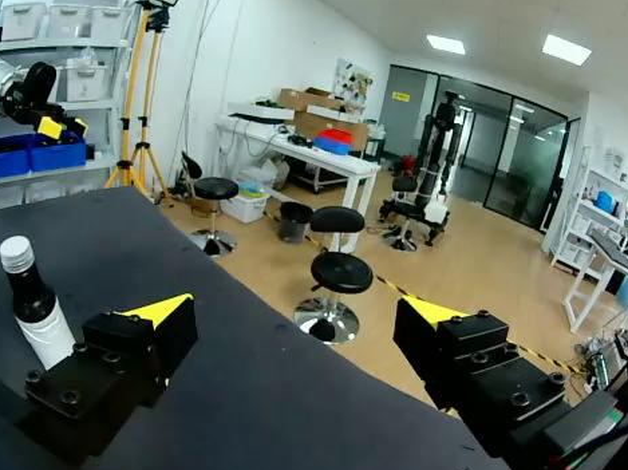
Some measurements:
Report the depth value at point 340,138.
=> 199cm
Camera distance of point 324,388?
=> 34cm
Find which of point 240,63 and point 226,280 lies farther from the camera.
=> point 240,63
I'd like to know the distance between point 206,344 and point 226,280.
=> 16cm
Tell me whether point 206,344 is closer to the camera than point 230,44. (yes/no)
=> yes
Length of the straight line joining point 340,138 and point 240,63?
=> 141cm
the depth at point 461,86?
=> 393cm
